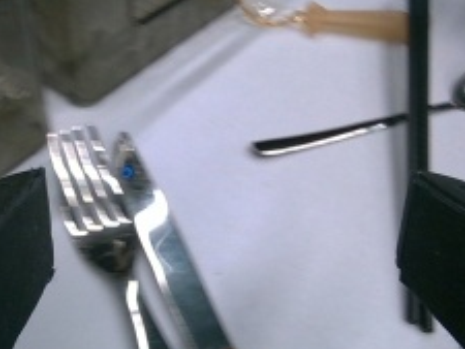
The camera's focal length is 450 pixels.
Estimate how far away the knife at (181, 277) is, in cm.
17.3
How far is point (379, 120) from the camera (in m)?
0.241
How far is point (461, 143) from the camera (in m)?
0.237
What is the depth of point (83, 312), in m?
0.159
